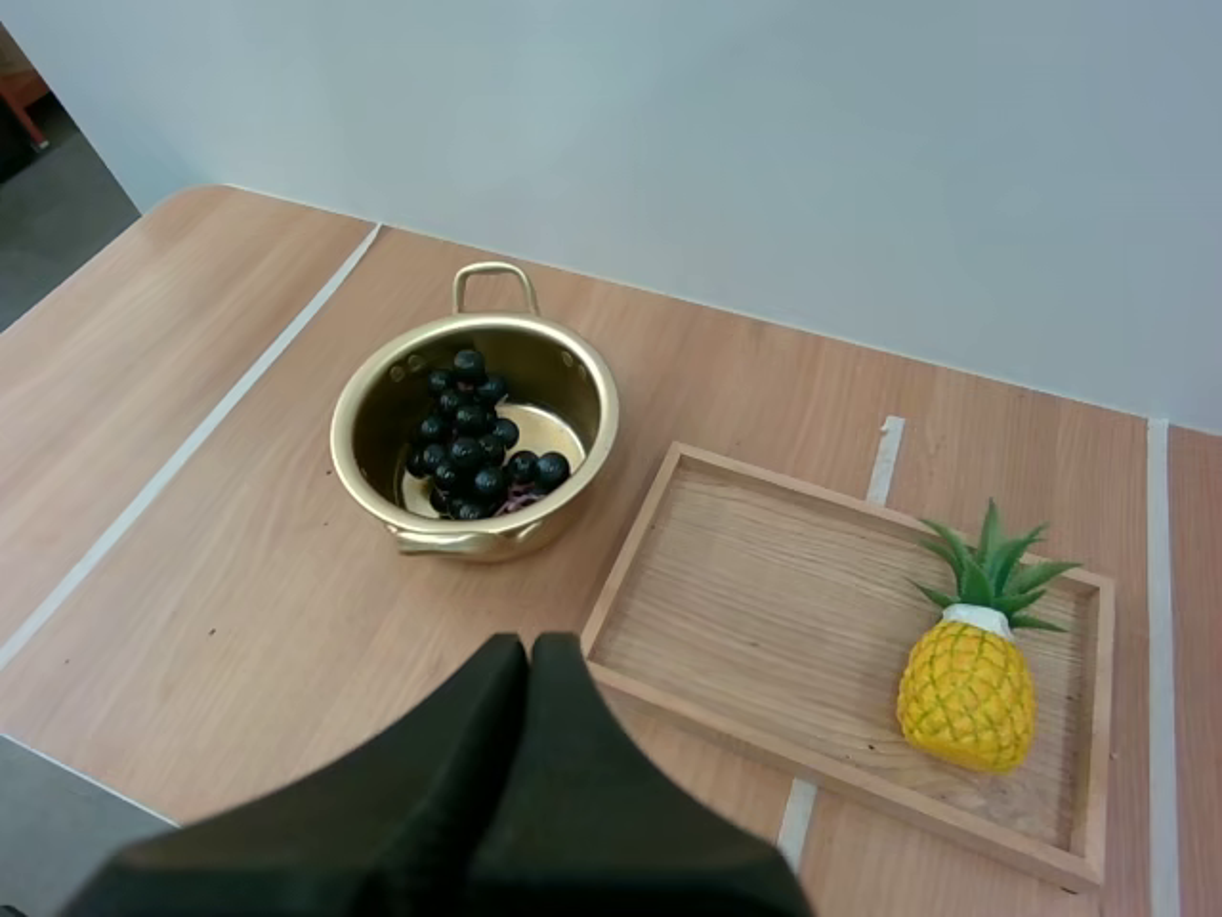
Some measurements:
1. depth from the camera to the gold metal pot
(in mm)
Estimated at 481 millimetres.
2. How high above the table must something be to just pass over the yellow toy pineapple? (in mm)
Its top is 68 millimetres up.
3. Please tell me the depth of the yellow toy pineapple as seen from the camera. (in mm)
The camera is 328 millimetres from the yellow toy pineapple.
